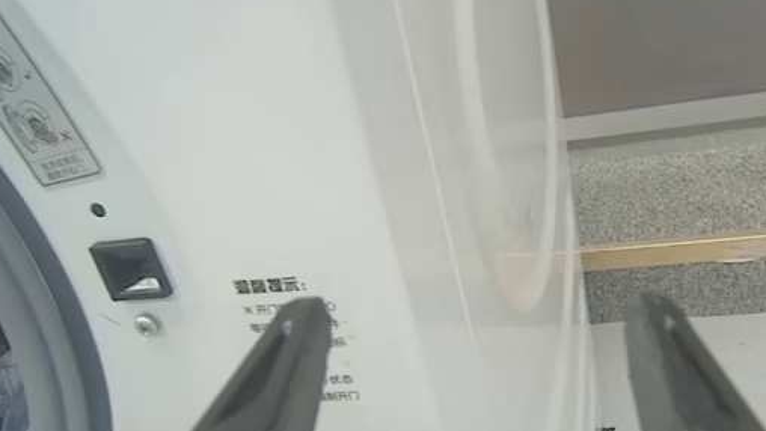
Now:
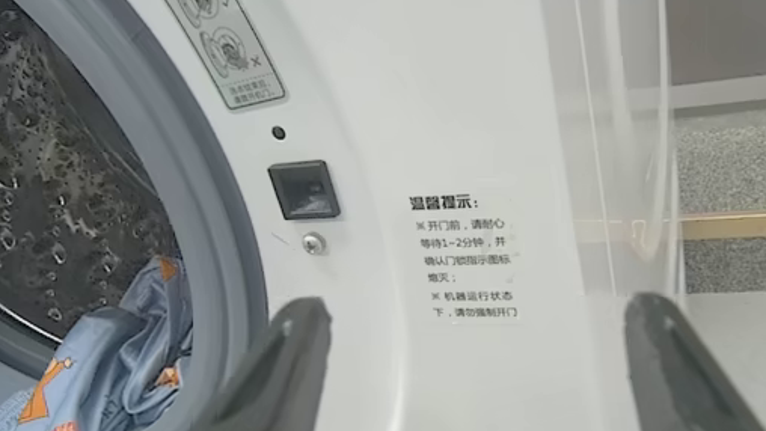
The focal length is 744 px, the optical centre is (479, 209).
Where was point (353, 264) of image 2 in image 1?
[190, 345]
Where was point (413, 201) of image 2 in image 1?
[238, 284]
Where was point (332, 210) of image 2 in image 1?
[163, 289]
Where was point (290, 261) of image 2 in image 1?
[124, 342]
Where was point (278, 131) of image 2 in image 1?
[97, 209]
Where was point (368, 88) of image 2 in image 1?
[178, 167]
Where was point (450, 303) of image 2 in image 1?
hidden
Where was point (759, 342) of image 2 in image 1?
hidden
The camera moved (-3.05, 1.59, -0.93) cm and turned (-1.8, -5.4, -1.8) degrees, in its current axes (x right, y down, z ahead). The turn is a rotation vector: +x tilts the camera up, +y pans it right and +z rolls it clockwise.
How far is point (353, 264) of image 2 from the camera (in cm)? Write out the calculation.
In image 1: (190, 345)
Lens distortion: small
Corrected for the turn = (190, 345) rotated by (1.8, 5.4, 1.8) degrees = (266, 309)
Shift in x = 266 - 353 = -87 px
Pixels from centre = 266 - 479 = -213 px
Depth = (focal length * move right - pixels from centre * move ahead) / shift = (744 * (-3.05) - (-213) * (-0.93)) / (-87) = (-2269.2 - 198.09) / (-87) = -2467.29 / (-87) = 28.4 cm
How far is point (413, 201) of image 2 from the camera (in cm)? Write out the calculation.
In image 1: (238, 284)
Lens distortion: small
Corrected for the turn = (238, 284) rotated by (1.8, 5.4, 1.8) degrees = (312, 253)
Shift in x = 312 - 413 = -101 px
Pixels from centre = 312 - 479 = -167 px
Depth = (focal length * move right - pixels from centre * move ahead) / shift = (744 * (-3.05) - (-167) * (-0.93)) / (-101) = (-2269.2 - 155.31) / (-101) = -2424.51 / (-101) = 24.0 cm
